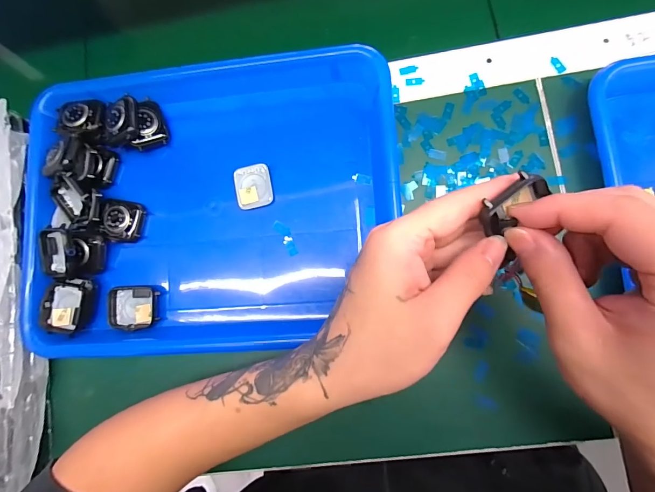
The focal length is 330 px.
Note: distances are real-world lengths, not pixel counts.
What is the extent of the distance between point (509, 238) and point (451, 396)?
0.560 ft

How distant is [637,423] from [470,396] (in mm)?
138

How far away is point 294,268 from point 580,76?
29.9 centimetres

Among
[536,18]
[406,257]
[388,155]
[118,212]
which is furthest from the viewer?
[536,18]

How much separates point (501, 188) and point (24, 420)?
1.337ft

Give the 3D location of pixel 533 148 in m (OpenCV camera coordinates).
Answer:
(0.178, -0.084, 0.288)

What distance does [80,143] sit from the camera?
0.973ft

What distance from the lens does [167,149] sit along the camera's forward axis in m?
0.32

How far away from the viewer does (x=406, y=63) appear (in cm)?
30.7

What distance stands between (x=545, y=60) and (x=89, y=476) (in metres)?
0.47

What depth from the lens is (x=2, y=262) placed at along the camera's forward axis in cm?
27.9

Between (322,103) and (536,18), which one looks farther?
(536,18)

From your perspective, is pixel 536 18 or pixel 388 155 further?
pixel 536 18

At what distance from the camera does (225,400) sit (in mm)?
190

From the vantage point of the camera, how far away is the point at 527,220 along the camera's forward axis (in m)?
0.16

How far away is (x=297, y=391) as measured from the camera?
17.2 centimetres

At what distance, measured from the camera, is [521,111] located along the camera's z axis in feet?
0.95

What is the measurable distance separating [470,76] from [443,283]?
22.8 centimetres

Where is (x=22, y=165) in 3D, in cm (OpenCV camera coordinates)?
(-28.2, -7.4, 30.8)

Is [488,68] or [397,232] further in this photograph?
[488,68]

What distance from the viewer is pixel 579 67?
0.29 meters

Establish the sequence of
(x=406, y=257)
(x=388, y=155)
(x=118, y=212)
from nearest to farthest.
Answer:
(x=406, y=257)
(x=388, y=155)
(x=118, y=212)

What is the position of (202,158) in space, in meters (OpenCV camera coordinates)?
(-0.122, -0.085, 0.325)
